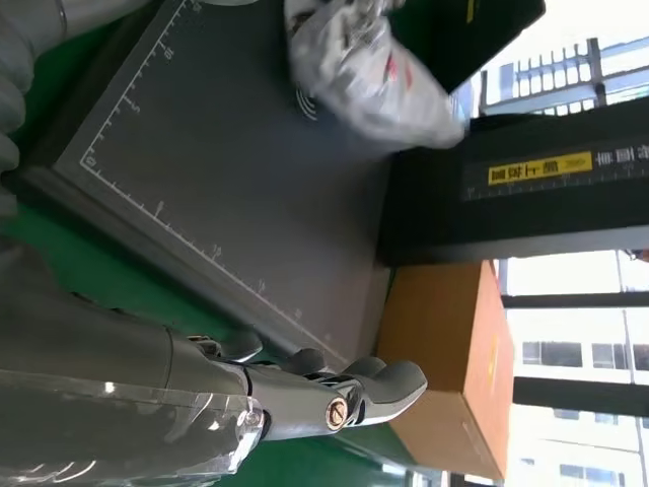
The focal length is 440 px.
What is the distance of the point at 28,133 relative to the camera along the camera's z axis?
0.669ft

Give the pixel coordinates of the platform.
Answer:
[215,172]

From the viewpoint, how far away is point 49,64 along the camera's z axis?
21.9 cm

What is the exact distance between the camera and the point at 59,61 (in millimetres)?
222

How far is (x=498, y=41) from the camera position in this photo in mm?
557

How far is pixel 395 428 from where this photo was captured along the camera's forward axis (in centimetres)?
49.4

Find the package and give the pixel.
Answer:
(357, 60)

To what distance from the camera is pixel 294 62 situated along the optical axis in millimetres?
343

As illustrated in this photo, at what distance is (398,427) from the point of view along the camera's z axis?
493 millimetres

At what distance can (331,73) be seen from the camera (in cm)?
33.0
